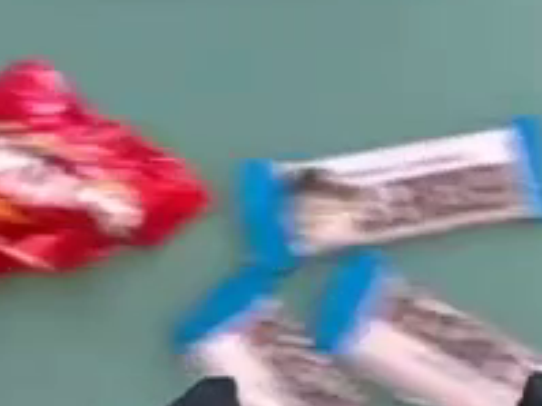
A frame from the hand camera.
Measure the straight-line distance from the surface at column 431, row 282 to the red packet at column 25, row 170.
A) 80 millimeters
B) 120 millimeters
C) 54 millimeters
B) 120 millimeters
Camera-to-red packet at column 25, row 170 range?
A) 250 millimeters
B) 541 millimeters
C) 2542 millimeters
D) 1173 millimeters
A) 250 millimeters
I need the actual distance from the surface at column 260, row 282 to the surface at column 118, row 295, not the on-screen one.
A) 74 millimeters
B) 137 millimeters
C) 40 millimeters
D) 21 millimeters
C) 40 millimeters
Give me the depth of the surface at column 104, row 350.
A) 242 millimeters
B) 508 millimeters
C) 2228 millimeters
D) 1063 millimeters
A) 242 millimeters
Measure the straight-line distance from the surface at column 104, row 350 to the surface at column 107, row 311.
11 millimeters
Work out how far the surface at column 126, row 246 is from the camera's viewpoint.
A) 254 millimeters
B) 162 millimeters
A) 254 millimeters
Report the depth value at the surface at column 118, row 295.
A) 349 millimeters
B) 178 millimeters
C) 249 millimeters
C) 249 millimeters
